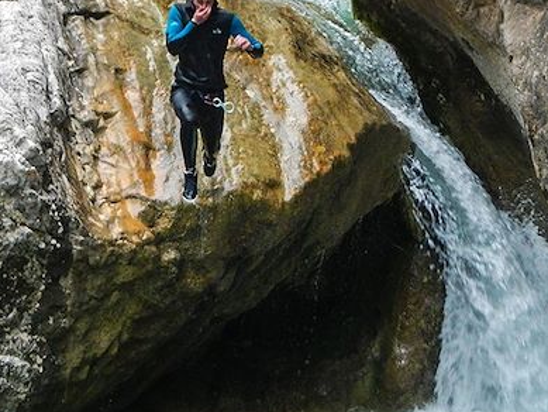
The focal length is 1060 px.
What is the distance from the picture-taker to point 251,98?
10740 millimetres

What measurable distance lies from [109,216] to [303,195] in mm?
1915

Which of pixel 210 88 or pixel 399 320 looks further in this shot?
pixel 399 320

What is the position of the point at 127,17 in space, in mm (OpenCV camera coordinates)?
(-1576, -2024, 11277)

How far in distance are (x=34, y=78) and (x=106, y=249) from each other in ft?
5.82

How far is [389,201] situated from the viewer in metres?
12.7

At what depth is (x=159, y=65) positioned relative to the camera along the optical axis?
35.4ft

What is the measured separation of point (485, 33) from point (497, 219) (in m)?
2.75

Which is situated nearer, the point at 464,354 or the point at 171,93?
the point at 171,93

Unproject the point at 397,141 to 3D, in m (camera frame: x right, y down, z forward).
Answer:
(1.34, -0.70, 11.63)

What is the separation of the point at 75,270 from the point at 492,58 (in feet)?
16.5

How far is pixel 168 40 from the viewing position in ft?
30.7

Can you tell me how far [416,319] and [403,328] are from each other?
176 mm

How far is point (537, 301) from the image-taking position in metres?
12.4

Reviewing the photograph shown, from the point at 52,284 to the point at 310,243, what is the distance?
3064mm

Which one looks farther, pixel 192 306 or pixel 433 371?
pixel 433 371

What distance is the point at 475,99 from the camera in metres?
12.9

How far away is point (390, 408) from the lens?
12.2 meters

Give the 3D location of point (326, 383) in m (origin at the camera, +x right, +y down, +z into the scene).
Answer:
(0.59, 2.02, 12.39)

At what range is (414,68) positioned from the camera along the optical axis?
1380cm

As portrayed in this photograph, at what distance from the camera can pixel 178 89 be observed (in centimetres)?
961
